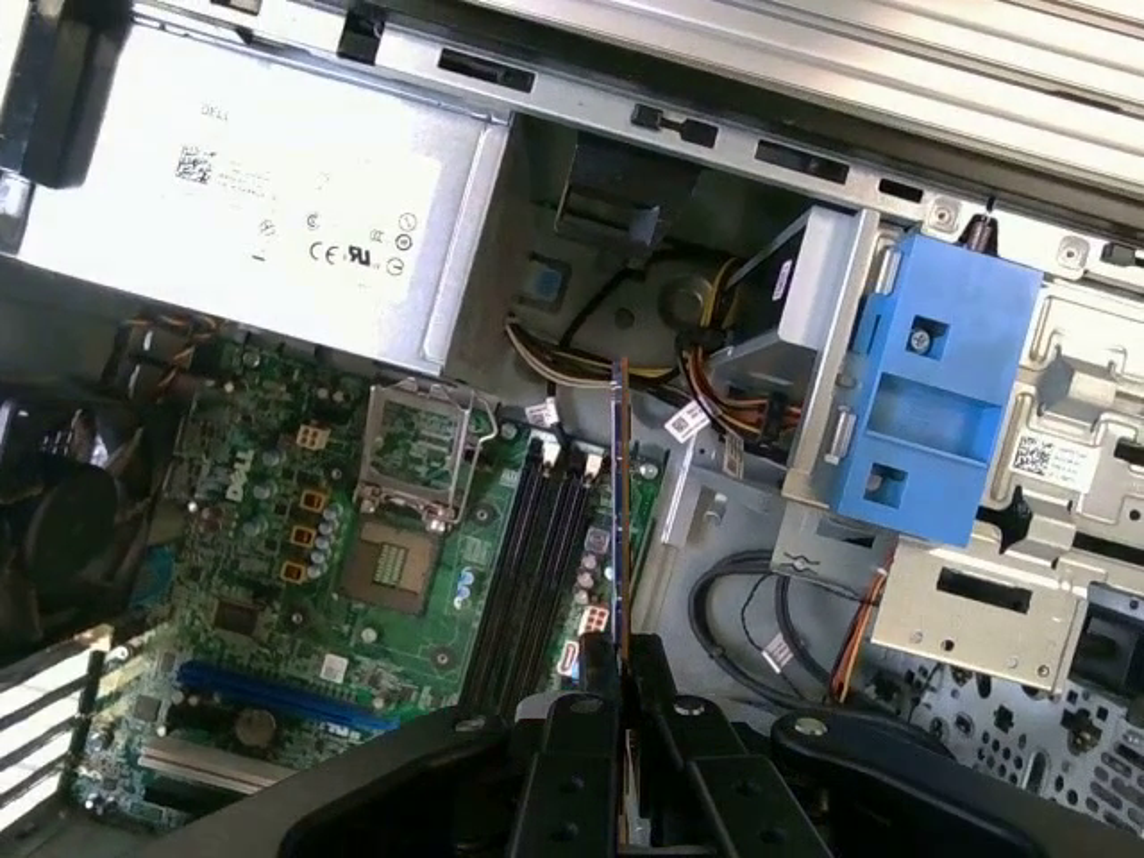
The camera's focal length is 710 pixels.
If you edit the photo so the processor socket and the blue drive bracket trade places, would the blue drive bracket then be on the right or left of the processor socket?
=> Left
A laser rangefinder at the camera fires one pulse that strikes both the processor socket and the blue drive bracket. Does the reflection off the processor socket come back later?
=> Yes
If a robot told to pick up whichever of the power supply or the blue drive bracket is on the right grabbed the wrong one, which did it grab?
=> The power supply
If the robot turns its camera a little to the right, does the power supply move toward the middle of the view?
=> No
